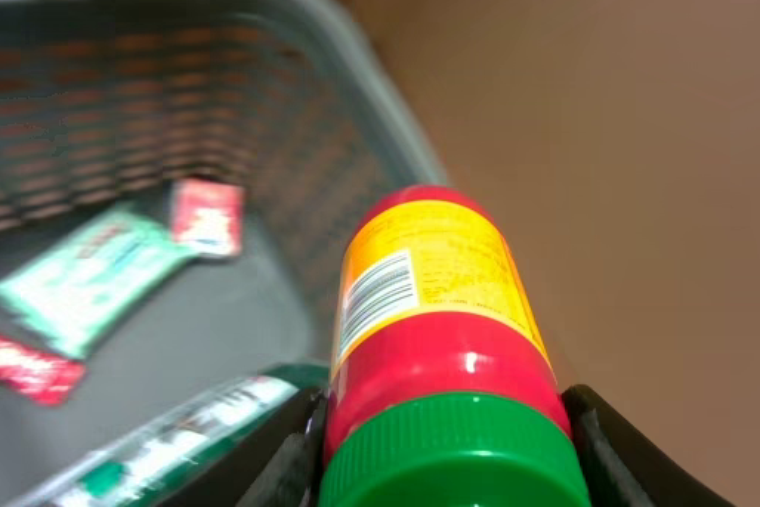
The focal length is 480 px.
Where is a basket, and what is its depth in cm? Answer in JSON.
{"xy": [158, 79], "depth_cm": 34.0}
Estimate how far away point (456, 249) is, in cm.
10.8
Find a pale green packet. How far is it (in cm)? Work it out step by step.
Position in the image: (73, 290)
Edge pixels: (61, 241), (125, 310)
Size in the image = sqrt((125 - 61)**2 + (310 - 241)**2) = 94 px
True size ~ 7.8 cm
Depth = focal length * true size / size in the image = 480 * 7.8 / 94 = 39.8 cm
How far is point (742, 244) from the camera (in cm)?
49.3
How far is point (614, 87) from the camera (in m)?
0.525
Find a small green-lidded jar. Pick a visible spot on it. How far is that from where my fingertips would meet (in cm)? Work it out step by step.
Where the fingertips would meet: at (443, 412), depth ~ 9.5 cm
Small green-lidded jar: at (457, 448), depth ~ 6.3 cm
Ahead = object depth - fingertip depth = 6.3 - 9.5 = -3.2 cm
Right of the fingertips ~ 0.2 cm
Down from the fingertips ~ -0.6 cm
Distance = sqrt(ahead**2 + right**2 + down**2) = sqrt((-3.2)**2 + 0.2**2 + (-0.6)**2) = 3.3 cm
